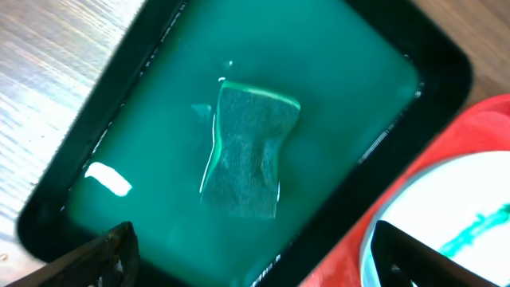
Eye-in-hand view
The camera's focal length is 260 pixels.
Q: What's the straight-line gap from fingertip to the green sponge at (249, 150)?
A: 3.4 inches
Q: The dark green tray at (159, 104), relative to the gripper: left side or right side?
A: left
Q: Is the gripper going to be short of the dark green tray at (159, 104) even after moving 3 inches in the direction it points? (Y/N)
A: Y
